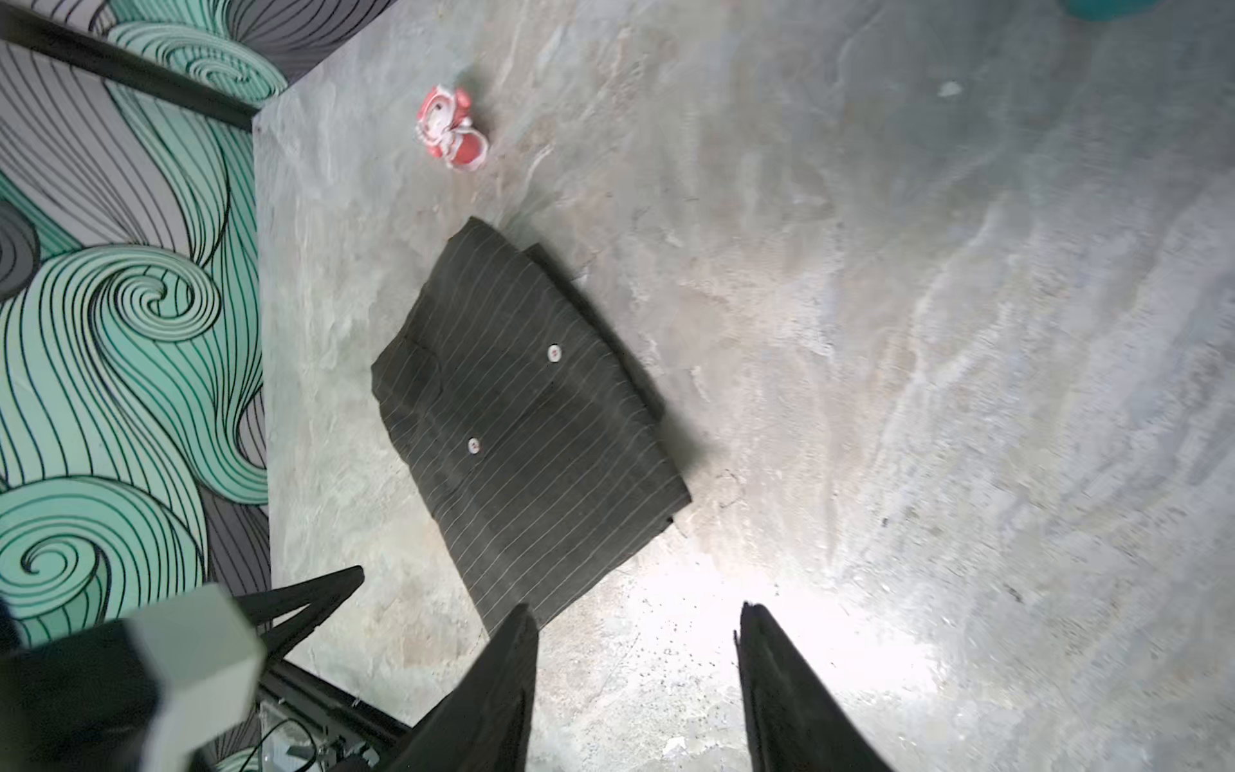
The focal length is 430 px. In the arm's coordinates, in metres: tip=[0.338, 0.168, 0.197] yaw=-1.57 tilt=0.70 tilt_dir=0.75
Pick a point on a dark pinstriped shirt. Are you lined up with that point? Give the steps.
Dark pinstriped shirt: at (516, 419)
Spot straight below the gripper: (786, 475)
Gap right in the picture ~ -0.198 m
Gap up in the picture ~ 0.026 m
Picture right, in the arm's axes = (cos(yaw), sin(yaw)) = (cos(-1.57), sin(-1.57)) = (0.001, -1.000)
Picture up, in the arm's axes = (-sin(yaw), cos(yaw)) = (1.000, 0.001)
Move = gap right * picture right + gap up * picture up = -0.198 * (0.001, -1.000) + 0.026 * (1.000, 0.001) = (0.026, 0.198) m
Goal = tip + move = (0.338, 0.168) + (0.026, 0.198) = (0.364, 0.366) m
Length of the move = sqrt(0.026**2 + 0.198**2) = 0.200 m
Lined up (within 0.02 m)? 0.200 >= 0.02, so no
